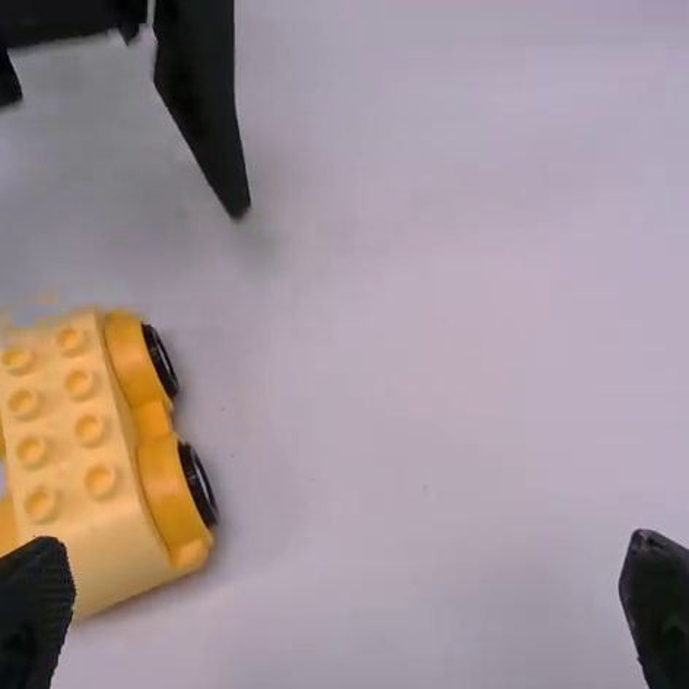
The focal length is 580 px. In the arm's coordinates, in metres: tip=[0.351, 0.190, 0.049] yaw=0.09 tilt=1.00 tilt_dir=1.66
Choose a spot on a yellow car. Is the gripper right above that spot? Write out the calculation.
Yellow car: at (70, 402)
Going straight down, the gripper lands at: (346, 626)
Error right in the image ≈ -0.077 m
Error up in the image ≈ 0.054 m
Image right, in the arm's axes = (cos(yaw), sin(yaw)) = (cos(0.09), sin(0.09)) = (0.996, 0.090)
Image up, in the arm's axes = (-sin(yaw), cos(yaw)) = (-0.090, 0.996)
Move = error right × image right + error up × image up = -0.077 × (0.996, 0.090) + 0.054 × (-0.090, 0.996) = (-0.082, 0.047) m
Target = tip + move = (0.351, 0.190) + (-0.082, 0.047) = (0.269, 0.237) m
Length of the move = √((-0.082)² + 0.047²) = 0.095 m
Lined up (within 0.02 m)? 0.095 ≥ 0.02, so no
